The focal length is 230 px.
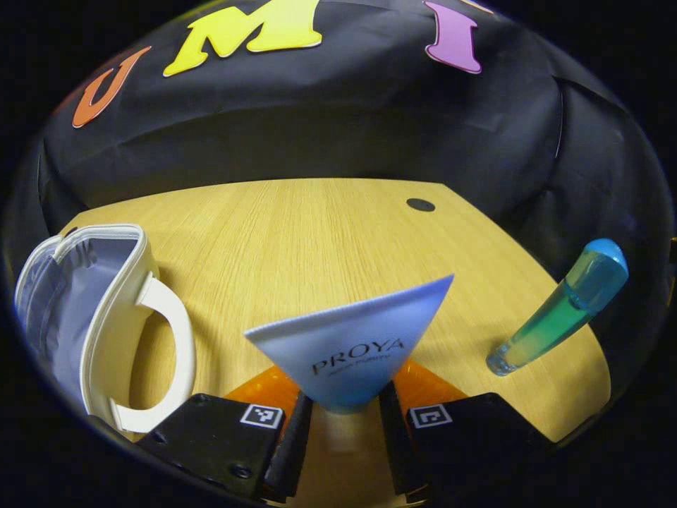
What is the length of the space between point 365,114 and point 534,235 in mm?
575

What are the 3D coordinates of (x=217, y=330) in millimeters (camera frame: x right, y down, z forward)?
(-101, 71, 156)

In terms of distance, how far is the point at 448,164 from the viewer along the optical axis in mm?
416

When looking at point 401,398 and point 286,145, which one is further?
point 286,145

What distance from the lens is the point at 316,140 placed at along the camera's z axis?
36.6cm

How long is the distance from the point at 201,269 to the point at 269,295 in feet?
0.294

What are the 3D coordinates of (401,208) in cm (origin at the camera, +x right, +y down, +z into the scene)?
(10.0, -8.3, 34.1)

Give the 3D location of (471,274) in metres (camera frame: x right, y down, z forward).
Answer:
(0.153, 0.027, 0.224)

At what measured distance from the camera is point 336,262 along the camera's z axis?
23.0 centimetres

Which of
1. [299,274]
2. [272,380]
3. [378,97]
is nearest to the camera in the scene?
[272,380]

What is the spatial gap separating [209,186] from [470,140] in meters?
0.569

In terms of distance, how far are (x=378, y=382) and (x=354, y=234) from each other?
8.36 inches

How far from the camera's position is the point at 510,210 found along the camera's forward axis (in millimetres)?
494

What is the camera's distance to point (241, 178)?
1.321 feet

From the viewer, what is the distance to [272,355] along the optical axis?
5.9 cm

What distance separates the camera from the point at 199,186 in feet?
1.286

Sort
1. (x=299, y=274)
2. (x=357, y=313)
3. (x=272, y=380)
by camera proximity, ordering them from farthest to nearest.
(x=299, y=274)
(x=272, y=380)
(x=357, y=313)

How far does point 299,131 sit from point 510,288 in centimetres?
43.3

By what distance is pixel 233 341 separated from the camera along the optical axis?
0.150 m

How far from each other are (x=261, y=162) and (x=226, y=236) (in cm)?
21.9

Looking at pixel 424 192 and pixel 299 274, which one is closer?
pixel 299 274

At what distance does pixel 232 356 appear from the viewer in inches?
5.52
